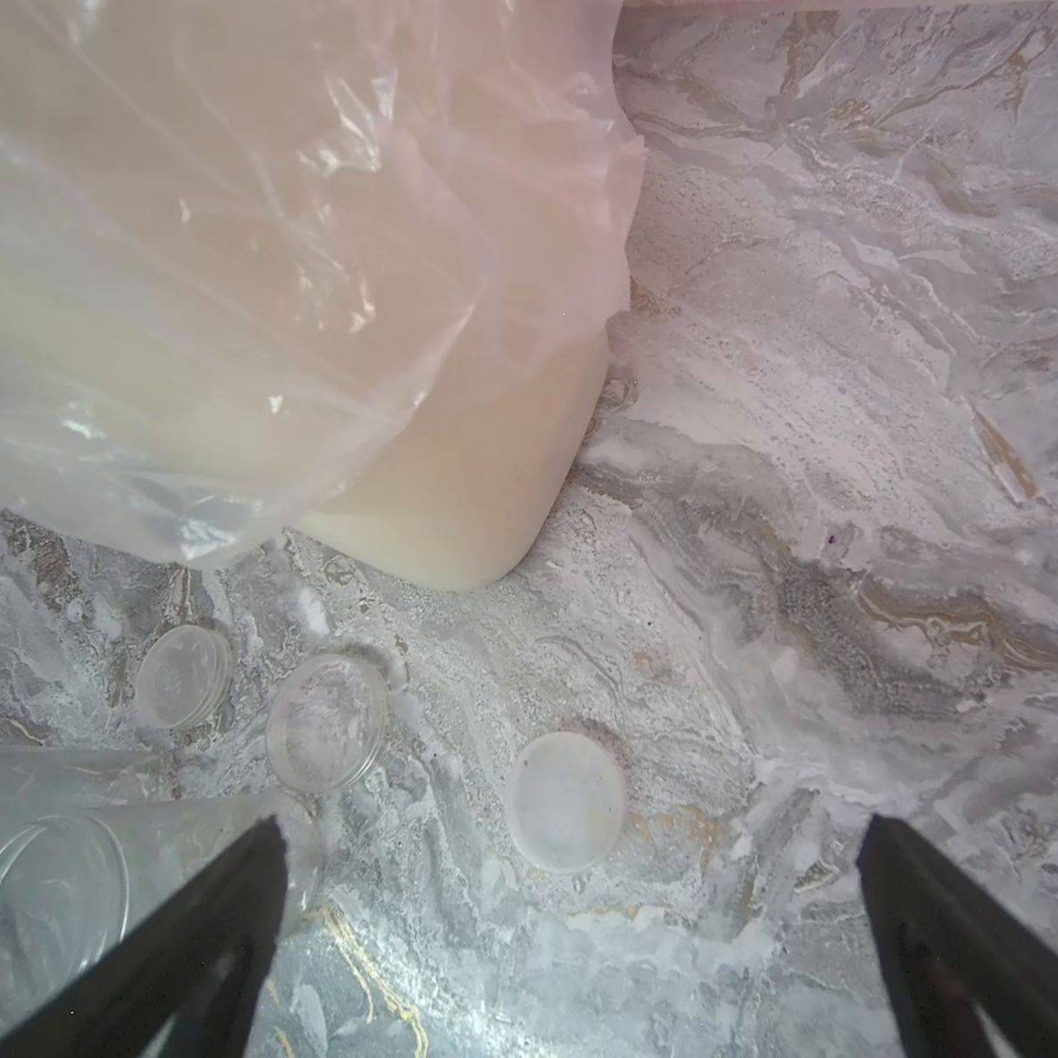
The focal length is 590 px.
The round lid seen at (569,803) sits 27.5 centimeters from the camera.
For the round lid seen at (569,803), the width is 5.8 centimeters.
